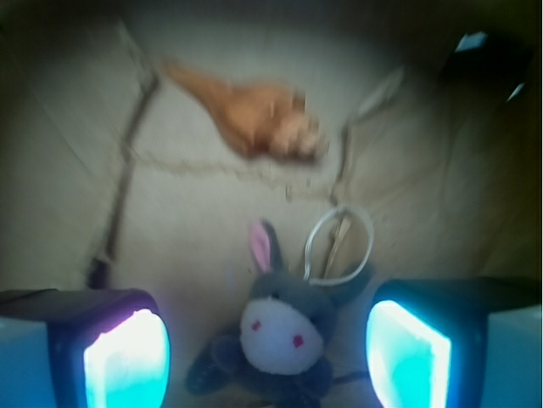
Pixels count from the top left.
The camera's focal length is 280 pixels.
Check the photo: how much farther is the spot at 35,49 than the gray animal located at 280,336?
Approximately 1.2 in
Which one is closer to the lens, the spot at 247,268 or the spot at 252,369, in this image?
The spot at 252,369
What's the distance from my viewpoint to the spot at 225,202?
Approximately 5.2 in
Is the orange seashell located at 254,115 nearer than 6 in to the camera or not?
Yes
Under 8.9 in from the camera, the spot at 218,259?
Yes
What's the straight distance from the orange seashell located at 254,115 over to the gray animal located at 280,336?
Approximately 3.3 in
